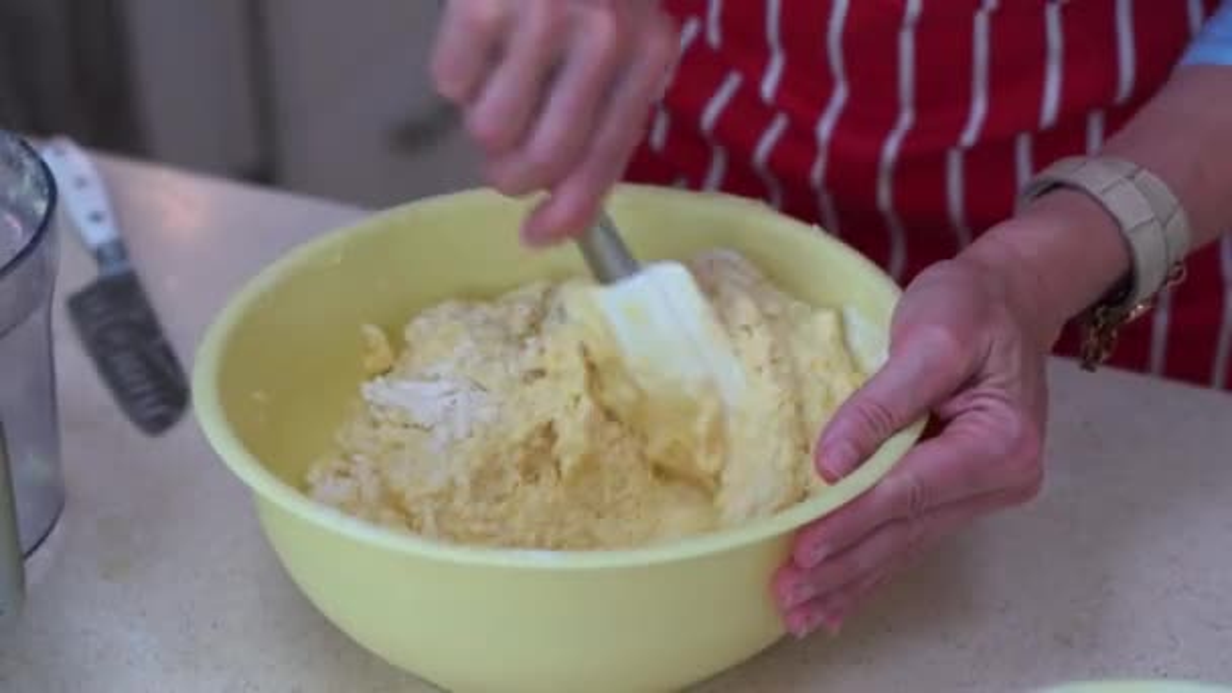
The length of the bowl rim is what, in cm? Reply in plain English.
Probably 28.5 cm.
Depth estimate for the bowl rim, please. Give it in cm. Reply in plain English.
Roughly 107.5 cm.
